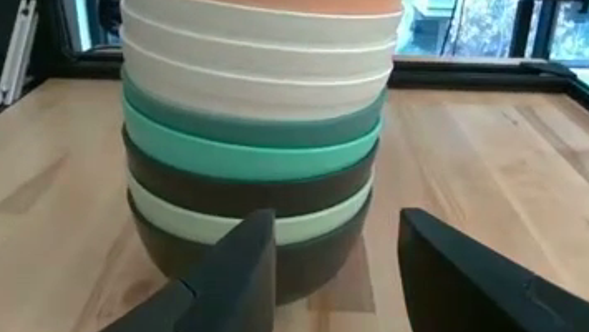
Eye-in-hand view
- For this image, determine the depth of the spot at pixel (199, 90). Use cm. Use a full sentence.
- From the lens, the spot at pixel (199, 90) is about 24.1 centimetres away.
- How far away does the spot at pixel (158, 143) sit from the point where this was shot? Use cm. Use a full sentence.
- Along the camera's viewing axis, the spot at pixel (158, 143) is 26.1 centimetres out.
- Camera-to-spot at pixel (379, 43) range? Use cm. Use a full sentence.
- The camera sees the spot at pixel (379, 43) at a depth of 25.2 centimetres.
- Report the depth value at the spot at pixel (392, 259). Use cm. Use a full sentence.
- The spot at pixel (392, 259) has a depth from the camera of 40.1 centimetres.
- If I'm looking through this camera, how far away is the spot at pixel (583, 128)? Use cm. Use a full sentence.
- From the viewpoint of this photo, the spot at pixel (583, 128) is 64.1 centimetres away.
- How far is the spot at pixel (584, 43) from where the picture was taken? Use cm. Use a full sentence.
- The range from the camera to the spot at pixel (584, 43) is 368.5 centimetres.
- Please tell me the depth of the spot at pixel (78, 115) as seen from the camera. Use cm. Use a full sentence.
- From where the picture was taken, the spot at pixel (78, 115) is about 63.3 centimetres away.
